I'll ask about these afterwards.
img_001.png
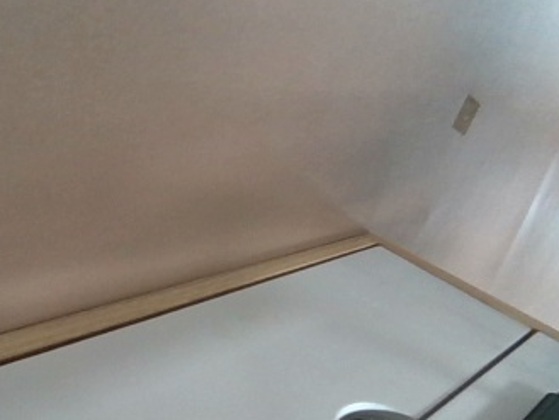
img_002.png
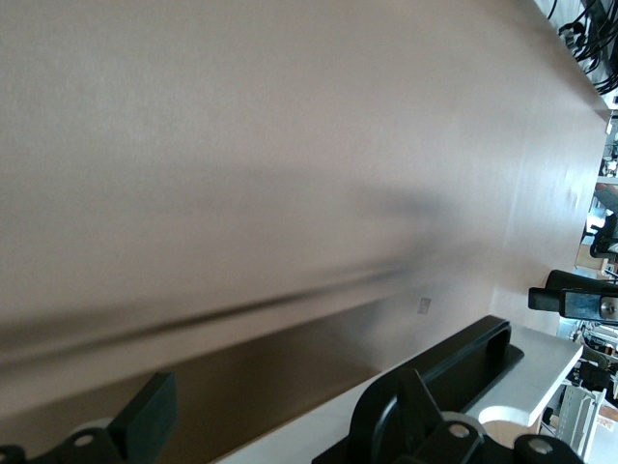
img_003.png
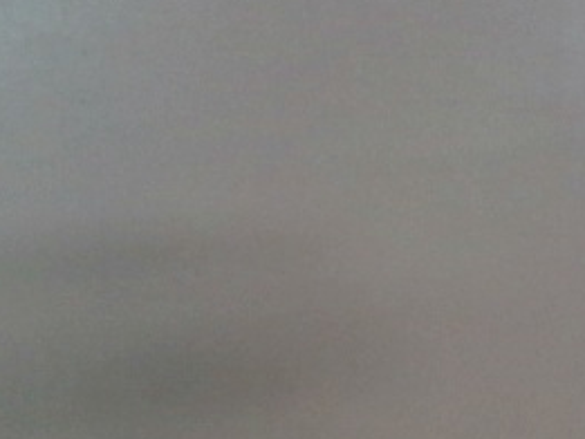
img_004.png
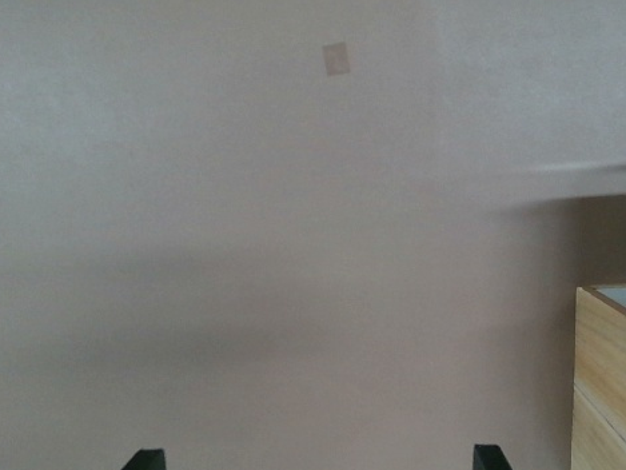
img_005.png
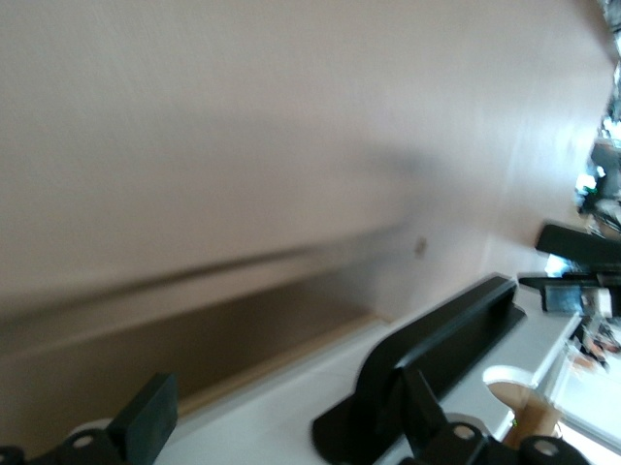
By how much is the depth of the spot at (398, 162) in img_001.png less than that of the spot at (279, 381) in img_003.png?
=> 19.6 cm.
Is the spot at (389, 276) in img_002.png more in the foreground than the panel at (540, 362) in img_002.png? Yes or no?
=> No.
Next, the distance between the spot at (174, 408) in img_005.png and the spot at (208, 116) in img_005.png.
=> About 16.3 cm.
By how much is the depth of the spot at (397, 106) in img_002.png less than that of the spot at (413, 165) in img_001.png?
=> 6.4 cm.
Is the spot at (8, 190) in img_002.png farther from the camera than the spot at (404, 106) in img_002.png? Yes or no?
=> No.
